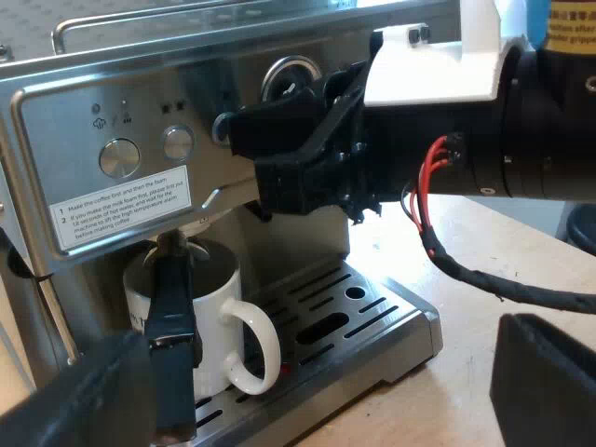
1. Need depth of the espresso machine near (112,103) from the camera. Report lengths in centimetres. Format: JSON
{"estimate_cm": 25.3}
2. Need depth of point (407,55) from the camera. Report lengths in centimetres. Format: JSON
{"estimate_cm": 22.6}
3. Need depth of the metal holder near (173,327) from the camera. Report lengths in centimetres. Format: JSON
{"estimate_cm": 27.9}
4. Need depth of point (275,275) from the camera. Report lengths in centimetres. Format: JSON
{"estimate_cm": 53.2}
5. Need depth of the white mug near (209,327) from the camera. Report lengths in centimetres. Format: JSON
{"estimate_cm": 38.7}
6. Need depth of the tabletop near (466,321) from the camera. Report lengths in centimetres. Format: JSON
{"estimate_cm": 58.6}
